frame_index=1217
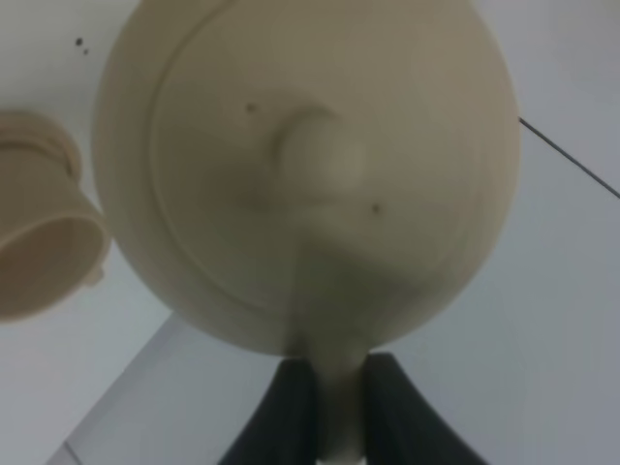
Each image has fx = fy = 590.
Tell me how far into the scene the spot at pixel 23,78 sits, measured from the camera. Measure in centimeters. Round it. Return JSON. {"result_cm": 20}
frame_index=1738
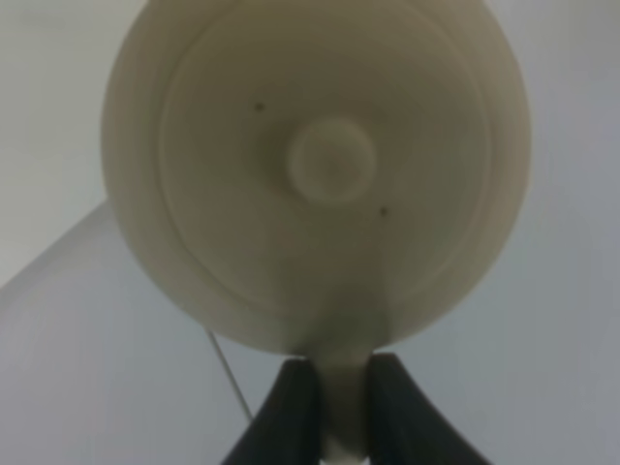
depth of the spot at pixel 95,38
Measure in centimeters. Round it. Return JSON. {"result_cm": 24}
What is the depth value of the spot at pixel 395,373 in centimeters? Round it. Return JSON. {"result_cm": 11}
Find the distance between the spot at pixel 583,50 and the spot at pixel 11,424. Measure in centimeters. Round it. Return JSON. {"result_cm": 40}
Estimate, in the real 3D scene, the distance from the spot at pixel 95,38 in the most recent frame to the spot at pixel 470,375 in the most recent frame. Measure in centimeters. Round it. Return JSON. {"result_cm": 26}
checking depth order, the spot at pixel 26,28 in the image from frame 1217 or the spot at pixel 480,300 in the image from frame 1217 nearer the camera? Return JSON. {"result": "spot at pixel 26,28 in the image from frame 1217"}
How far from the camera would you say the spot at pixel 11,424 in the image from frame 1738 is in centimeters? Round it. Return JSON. {"result_cm": 39}
